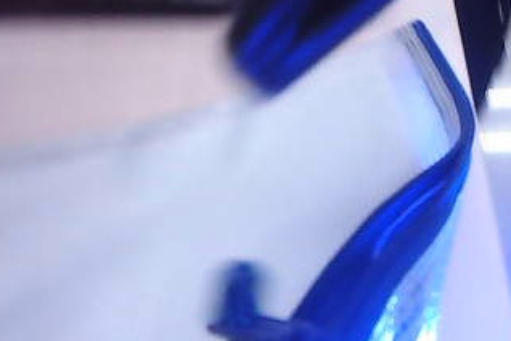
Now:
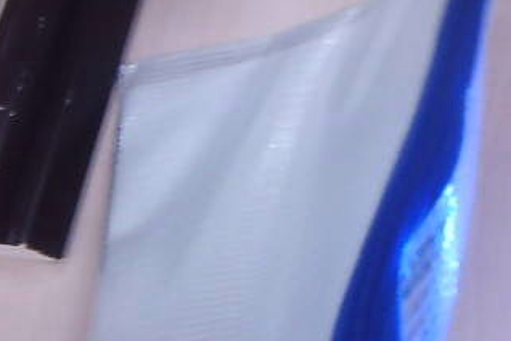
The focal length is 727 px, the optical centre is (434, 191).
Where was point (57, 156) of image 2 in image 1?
out of view
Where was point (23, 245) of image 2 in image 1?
out of view
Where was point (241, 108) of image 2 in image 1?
out of view
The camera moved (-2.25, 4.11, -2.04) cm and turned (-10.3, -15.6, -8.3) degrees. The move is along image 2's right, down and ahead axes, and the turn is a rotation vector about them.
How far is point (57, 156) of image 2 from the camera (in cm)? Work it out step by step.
Same point in image 1: out of view, so can't triangulate
Depth ~ 34.6 cm
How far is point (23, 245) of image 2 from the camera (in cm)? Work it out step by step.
Same point in image 1: out of view, so can't triangulate
Depth ~ 33.0 cm
